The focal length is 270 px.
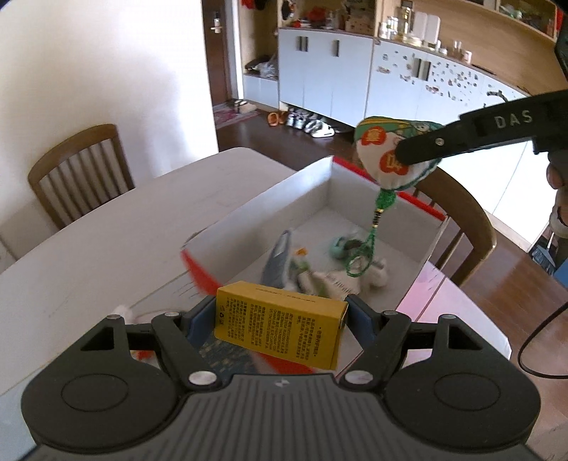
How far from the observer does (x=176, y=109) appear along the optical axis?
3.714ft

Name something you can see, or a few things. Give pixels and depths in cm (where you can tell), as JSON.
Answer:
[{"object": "red-and-white box", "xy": [312, 192], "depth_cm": 43.1}, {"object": "yellow carton", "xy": [278, 324], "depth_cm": 12.1}, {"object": "pale table", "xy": [107, 255], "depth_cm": 41.2}, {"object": "green embroidered pouch", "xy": [386, 156], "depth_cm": 18.1}, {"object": "wooden chair", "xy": [79, 167], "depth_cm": 87.7}, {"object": "crumpled tissue", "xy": [122, 312]}]

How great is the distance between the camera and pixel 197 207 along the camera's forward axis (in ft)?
1.624

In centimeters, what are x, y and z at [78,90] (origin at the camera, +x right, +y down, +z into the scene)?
(-83.1, -59.9, 73.0)

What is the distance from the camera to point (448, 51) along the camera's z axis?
128.7cm

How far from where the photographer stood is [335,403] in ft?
0.165

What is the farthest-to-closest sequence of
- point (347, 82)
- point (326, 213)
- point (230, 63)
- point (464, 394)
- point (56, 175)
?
point (230, 63) → point (347, 82) → point (56, 175) → point (326, 213) → point (464, 394)

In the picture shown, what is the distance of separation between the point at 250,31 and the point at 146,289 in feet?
10.113

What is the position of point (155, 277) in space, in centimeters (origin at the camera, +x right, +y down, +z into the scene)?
(-19.8, 6.4, 38.4)

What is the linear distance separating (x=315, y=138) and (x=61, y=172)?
204.0 centimetres

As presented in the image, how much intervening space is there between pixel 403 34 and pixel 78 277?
2209 mm

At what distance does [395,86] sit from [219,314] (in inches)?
78.68

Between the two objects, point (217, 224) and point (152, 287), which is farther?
point (152, 287)

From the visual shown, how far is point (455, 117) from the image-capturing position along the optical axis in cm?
135.4

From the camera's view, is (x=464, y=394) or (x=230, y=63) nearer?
(x=464, y=394)

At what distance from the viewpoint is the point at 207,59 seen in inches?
94.68

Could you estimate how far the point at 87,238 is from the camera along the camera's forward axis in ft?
1.442

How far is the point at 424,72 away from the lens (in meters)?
1.334
